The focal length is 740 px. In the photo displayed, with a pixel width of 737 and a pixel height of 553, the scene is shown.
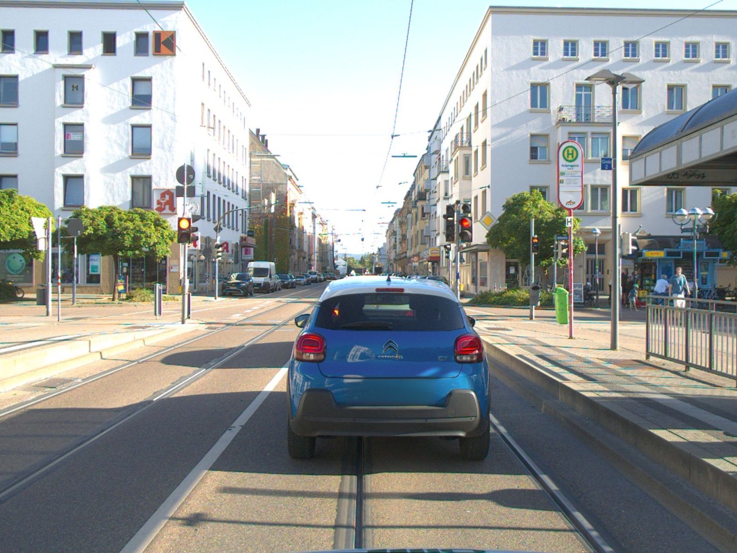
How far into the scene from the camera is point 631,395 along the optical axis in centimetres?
746

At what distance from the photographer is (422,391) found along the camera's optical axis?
5.78 meters

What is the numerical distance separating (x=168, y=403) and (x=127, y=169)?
42058 millimetres

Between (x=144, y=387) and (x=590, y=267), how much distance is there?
4250 cm

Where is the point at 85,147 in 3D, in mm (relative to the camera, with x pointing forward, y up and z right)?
(47741, 7794, -18001)

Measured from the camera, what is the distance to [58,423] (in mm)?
7689

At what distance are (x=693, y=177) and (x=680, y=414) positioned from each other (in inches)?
123

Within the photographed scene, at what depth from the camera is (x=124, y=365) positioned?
12.8 m

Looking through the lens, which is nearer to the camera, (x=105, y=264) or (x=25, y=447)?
(x=25, y=447)

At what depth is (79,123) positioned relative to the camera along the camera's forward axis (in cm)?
4783

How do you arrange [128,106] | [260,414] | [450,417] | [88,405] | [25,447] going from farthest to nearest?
[128,106] > [88,405] > [260,414] > [25,447] > [450,417]

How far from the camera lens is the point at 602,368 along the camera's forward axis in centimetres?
968

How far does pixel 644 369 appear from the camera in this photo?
9649mm

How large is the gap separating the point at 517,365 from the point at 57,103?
44.4m

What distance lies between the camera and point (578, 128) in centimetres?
4737

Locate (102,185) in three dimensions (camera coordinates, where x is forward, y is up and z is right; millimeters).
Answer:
(48046, 5551, -17045)

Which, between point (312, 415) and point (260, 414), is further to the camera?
point (260, 414)

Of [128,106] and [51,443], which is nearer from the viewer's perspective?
[51,443]

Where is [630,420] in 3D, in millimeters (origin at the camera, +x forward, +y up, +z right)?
(6337, -1180, 2248)

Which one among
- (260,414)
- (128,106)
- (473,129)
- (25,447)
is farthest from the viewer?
(473,129)

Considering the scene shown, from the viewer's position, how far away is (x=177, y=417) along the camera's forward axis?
7982mm

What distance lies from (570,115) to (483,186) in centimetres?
731

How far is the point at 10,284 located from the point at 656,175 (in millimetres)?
42565
